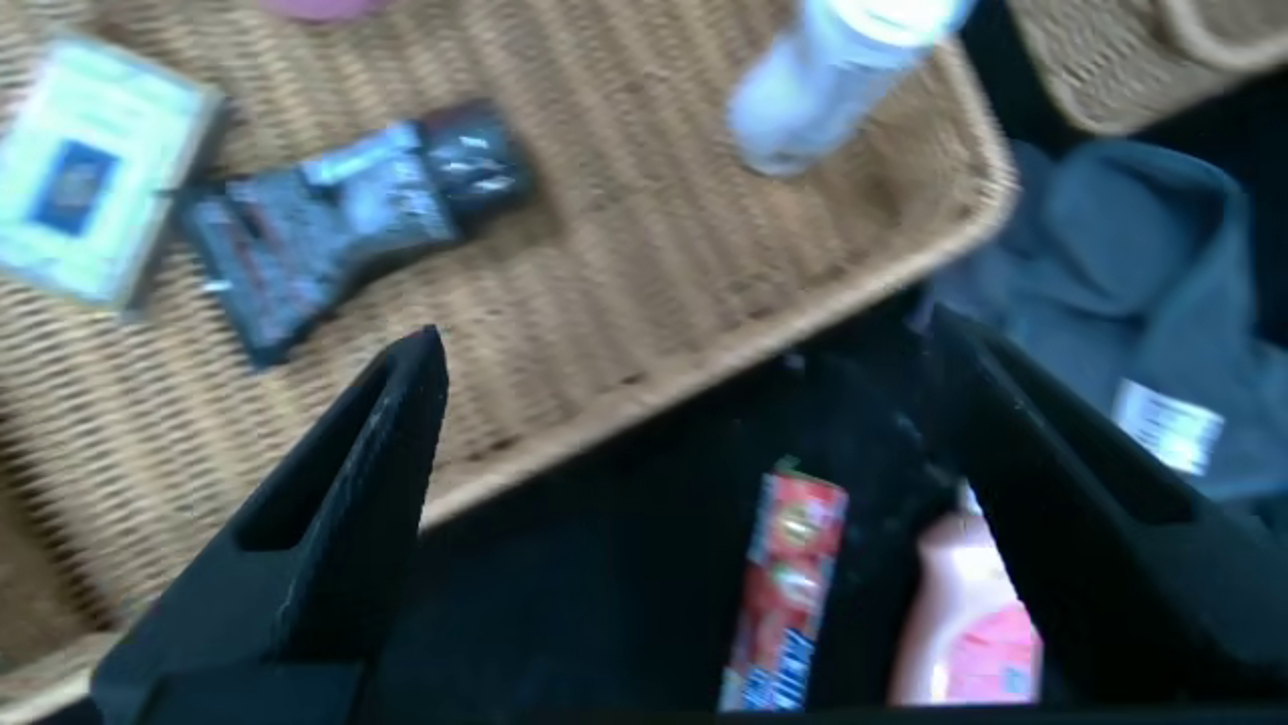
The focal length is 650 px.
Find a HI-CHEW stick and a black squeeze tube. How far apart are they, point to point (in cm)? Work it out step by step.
HI-CHEW stick: at (791, 593), depth ≈ 26.9 cm
Black squeeze tube: at (355, 202), depth ≈ 23.6 cm
Offset in the image plane ≈ 22.8 cm
Depth offset = 26.9 - 23.6 = 3.3 cm
Straight-line distance = √(offset in the image plane² + depth offset²) = √(22.8² + 3.3²) = 23.0 cm
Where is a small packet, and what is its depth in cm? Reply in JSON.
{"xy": [91, 172], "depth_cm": 24.1}
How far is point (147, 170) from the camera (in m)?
0.245
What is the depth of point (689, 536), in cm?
28.4
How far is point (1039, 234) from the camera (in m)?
0.270
